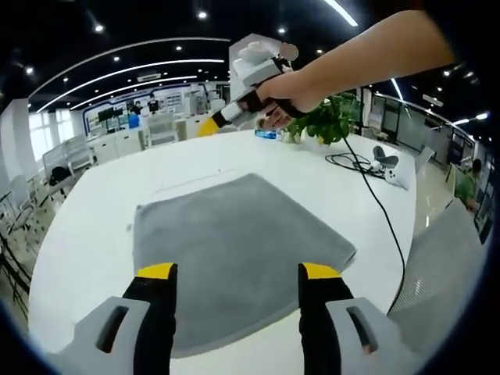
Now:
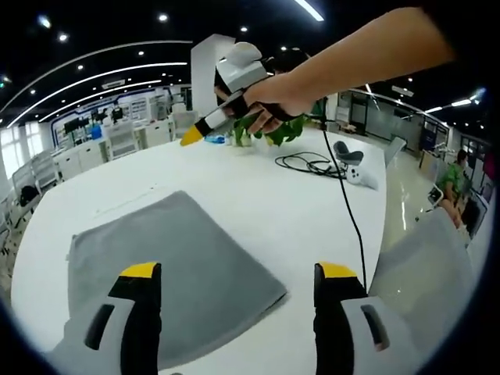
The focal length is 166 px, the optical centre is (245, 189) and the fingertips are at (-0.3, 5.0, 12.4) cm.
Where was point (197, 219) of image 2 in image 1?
[272, 196]
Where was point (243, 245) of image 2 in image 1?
[318, 218]
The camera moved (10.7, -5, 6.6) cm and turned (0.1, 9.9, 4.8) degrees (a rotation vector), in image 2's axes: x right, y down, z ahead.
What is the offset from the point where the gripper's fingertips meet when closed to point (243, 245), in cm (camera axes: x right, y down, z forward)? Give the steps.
Match in image 1: (318, 218)
Lens distortion: too large to triangulate
Estimated depth ~ 29.2 cm
Right of the camera ~ -0.4 cm
Down from the camera ~ 10.3 cm
Offset = (right, down, depth) - fingertips = (-0.4, 10.3, 29.2) - (-0.3, 5.0, 12.4) = (-0.1, 5.3, 16.8) cm
Between the fingers? no
